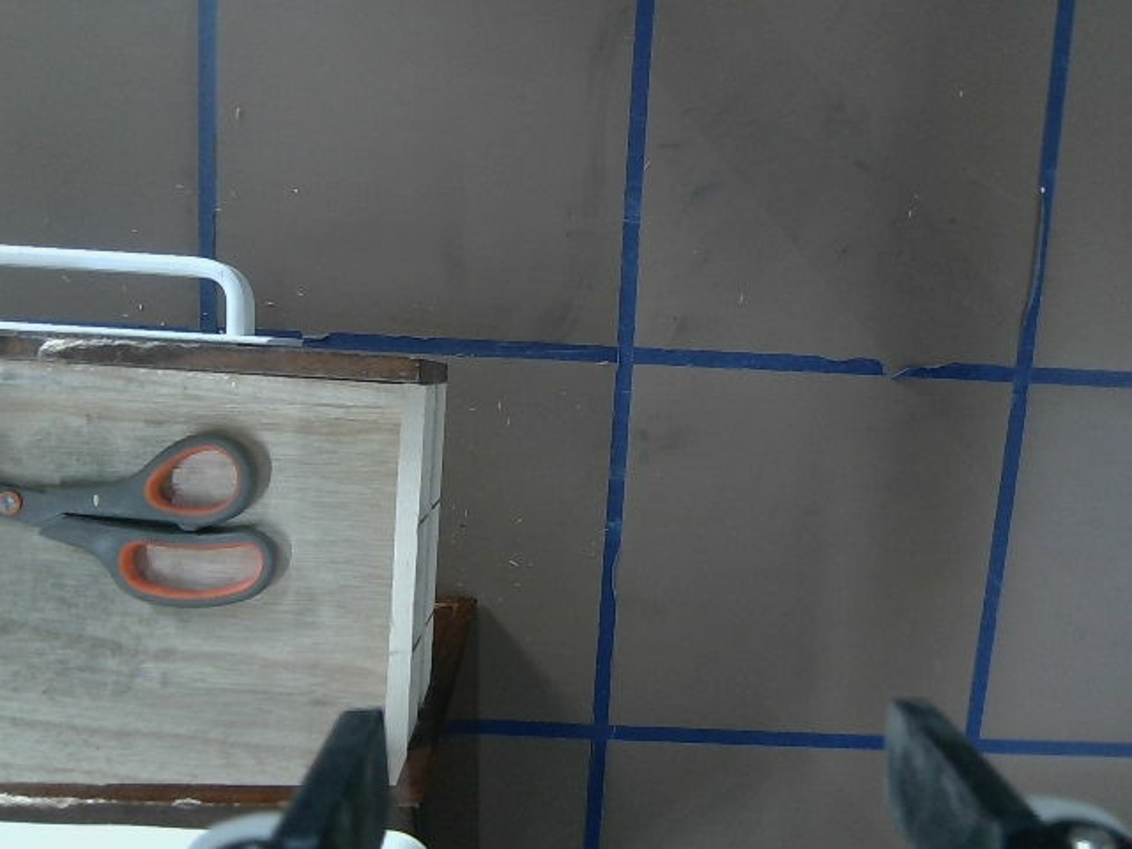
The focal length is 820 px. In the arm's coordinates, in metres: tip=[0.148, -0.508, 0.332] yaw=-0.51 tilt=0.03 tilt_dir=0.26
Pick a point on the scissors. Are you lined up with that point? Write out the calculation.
Scissors: at (138, 522)
Going straight down, the gripper lands at: (584, 476)
Offset right in the image ≈ -0.204 m
Offset up in the image ≈ 0.002 m
Image right, in the arm's axes = (cos(yaw), sin(yaw)) = (cos(-0.51), sin(-0.51)) = (0.873, -0.488)
Image up, in the arm's axes = (-sin(yaw), cos(yaw)) = (0.488, 0.873)
Move = offset right × image right + offset up × image up = -0.204 × (0.873, -0.488) + 0.002 × (0.488, 0.873) = (-0.177, 0.101) m
New position = tip + move = (0.148, -0.508) + (-0.177, 0.101) = (-0.029, -0.407) m
Length of the move = √((-0.177)² + 0.101²) = 0.204 m
Lined up (within 0.02 m)? 0.204 ≥ 0.02, so no
